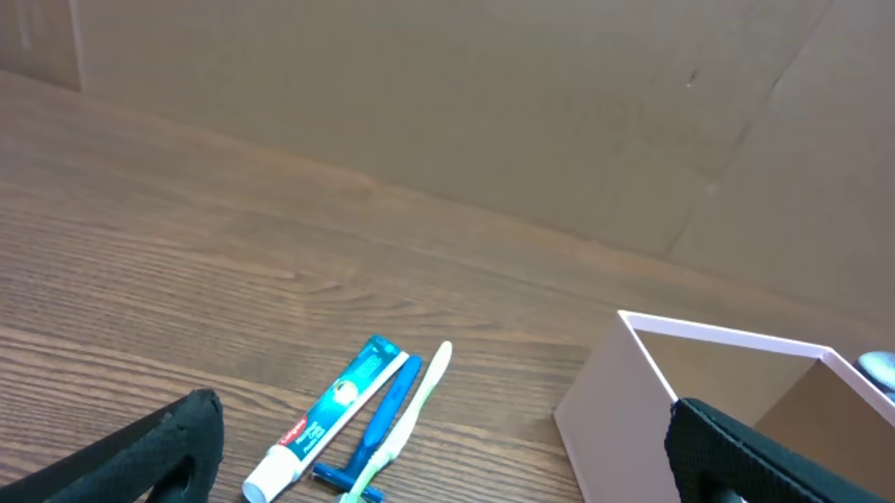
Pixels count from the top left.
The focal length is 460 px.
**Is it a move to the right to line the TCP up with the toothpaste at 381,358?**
no

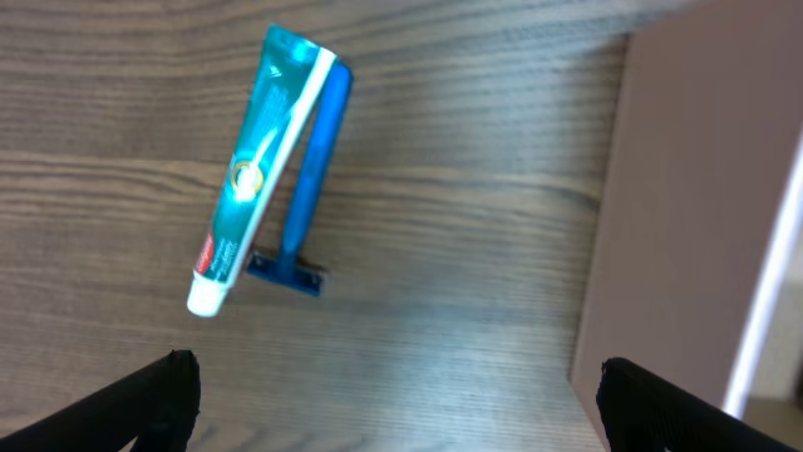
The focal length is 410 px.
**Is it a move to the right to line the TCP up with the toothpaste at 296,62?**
no

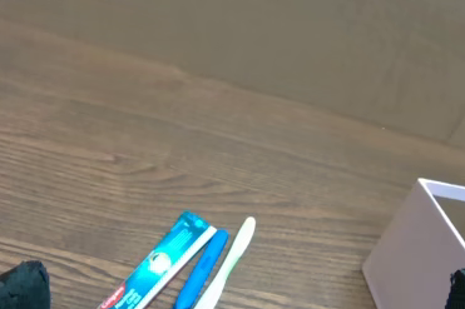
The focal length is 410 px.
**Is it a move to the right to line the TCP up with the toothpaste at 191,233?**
no

